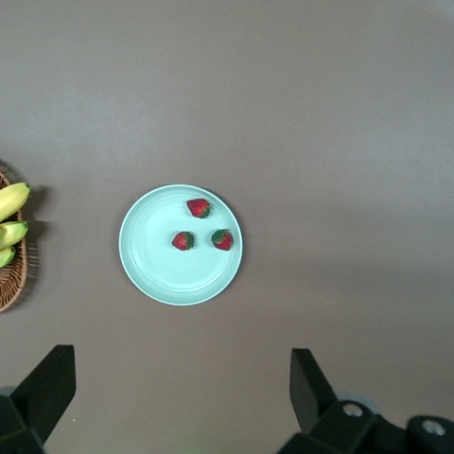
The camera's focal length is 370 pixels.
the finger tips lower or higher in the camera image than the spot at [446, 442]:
higher
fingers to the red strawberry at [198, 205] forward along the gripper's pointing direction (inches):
16.4
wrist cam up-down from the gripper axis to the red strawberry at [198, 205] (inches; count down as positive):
-2.6
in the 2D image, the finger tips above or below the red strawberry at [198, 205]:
below
